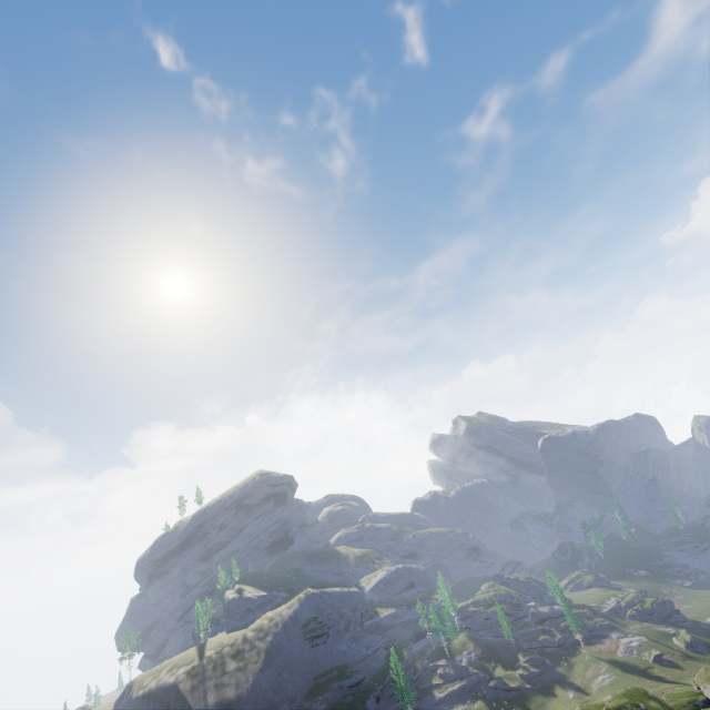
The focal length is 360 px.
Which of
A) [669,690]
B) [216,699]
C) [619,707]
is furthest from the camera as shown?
[216,699]

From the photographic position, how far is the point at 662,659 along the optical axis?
253 feet

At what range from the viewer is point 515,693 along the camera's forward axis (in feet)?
260

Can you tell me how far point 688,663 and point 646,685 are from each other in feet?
46.4

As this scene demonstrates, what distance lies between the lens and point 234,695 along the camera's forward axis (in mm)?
76688

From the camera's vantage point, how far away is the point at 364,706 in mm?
76750

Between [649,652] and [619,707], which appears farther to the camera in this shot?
[649,652]

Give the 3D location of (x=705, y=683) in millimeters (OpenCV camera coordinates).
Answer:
(43042, 40450, 43656)

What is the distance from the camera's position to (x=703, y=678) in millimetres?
44281

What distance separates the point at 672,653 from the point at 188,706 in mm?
106351

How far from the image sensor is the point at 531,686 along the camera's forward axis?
79.6 metres

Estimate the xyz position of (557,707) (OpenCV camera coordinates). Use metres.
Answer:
(41.85, 72.80, 73.38)

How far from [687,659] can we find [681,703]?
5464 centimetres

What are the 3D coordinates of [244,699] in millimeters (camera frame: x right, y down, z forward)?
(-23612, 73683, 75938)

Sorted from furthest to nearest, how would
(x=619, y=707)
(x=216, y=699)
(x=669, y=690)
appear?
(x=216, y=699), (x=669, y=690), (x=619, y=707)

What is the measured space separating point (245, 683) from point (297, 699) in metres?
12.2

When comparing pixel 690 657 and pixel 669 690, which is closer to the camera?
pixel 669 690

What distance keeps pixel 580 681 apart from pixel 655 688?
46.9ft

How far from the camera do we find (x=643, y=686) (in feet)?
228

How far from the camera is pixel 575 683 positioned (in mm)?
76875

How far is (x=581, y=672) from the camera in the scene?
7906cm

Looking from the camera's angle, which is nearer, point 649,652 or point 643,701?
point 643,701

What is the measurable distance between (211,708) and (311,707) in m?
21.2
